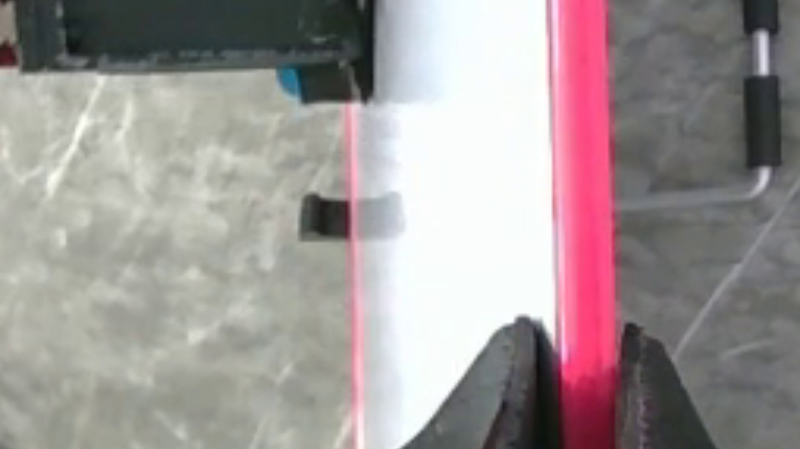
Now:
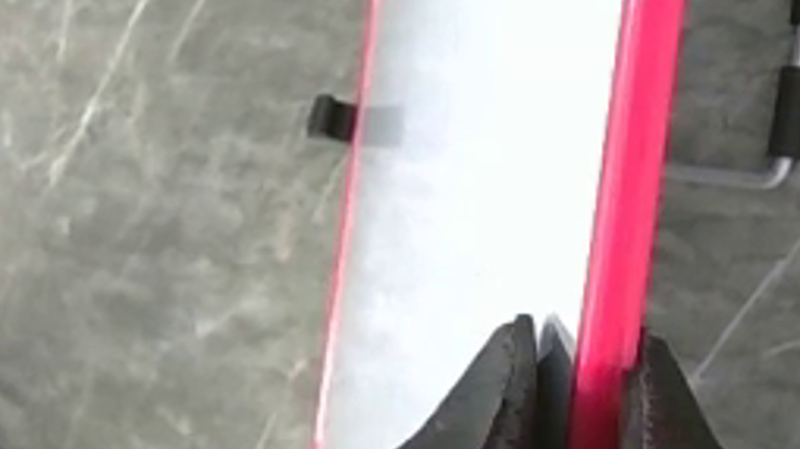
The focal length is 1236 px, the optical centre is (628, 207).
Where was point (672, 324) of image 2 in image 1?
[636, 328]
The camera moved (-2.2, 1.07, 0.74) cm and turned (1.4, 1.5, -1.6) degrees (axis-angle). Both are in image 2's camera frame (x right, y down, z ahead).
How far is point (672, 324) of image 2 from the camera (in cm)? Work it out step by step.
In image 1: (636, 328)
Lens distortion: small
With the camera's turn undone = (636, 328) rotated by (-1.4, -1.5, 1.6) degrees = (600, 358)
Disparity in x = 600 - 672 = -72 px
Pixels from centre = 600 - 628 = -28 px
Depth = (focal length × move right - pixels from centre × move ahead) / disparity = (1236 × (-2.2) - (-28) × 0.74) / (-72) = (-2719.2 - (-20.72)) / (-72) = -2698.48 / (-72) = 37.5 cm
